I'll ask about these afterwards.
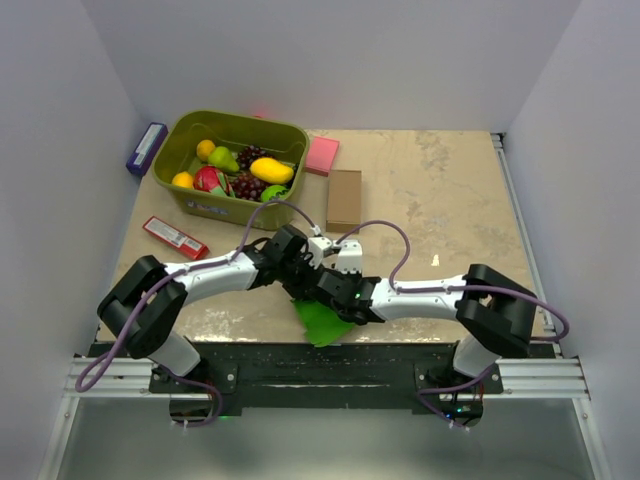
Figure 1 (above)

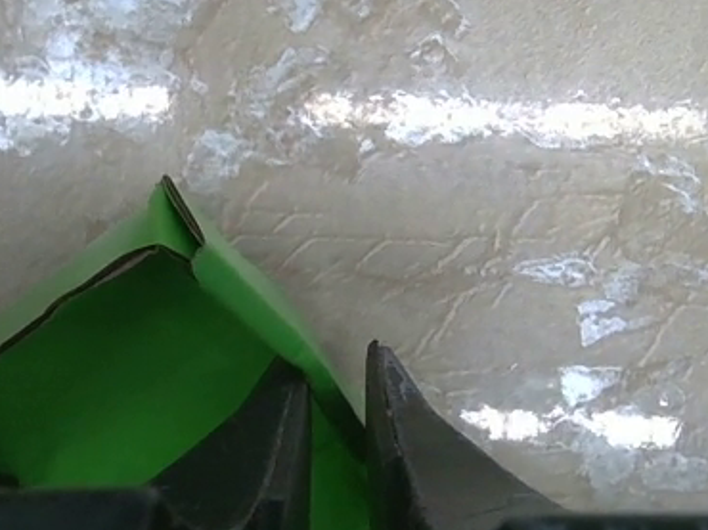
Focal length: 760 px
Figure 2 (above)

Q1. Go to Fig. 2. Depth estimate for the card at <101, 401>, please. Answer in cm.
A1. Around 17.5 centimetres.

